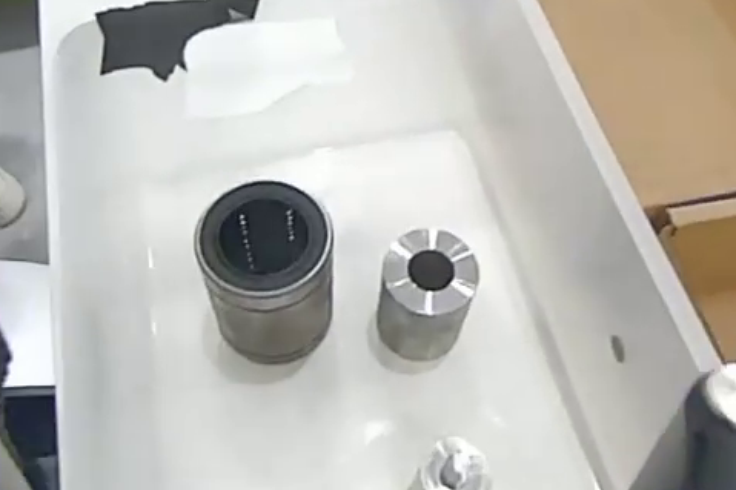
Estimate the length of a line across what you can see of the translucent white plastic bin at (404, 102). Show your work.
Actual size ≈ 19.4 cm
Opposite edges: (59, 337), (681, 291)
Apparent size = sqrt((681 - 59)^2 + (337 - 291)^2) = 624 px
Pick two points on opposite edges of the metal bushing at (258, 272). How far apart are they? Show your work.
Actual size ≈ 4.6 cm
Opposite edges: (200, 272), (331, 272)
Apparent size = 331 - 200 = 131 px
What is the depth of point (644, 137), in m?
0.385
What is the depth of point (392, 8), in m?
0.309
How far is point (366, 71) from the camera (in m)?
0.338
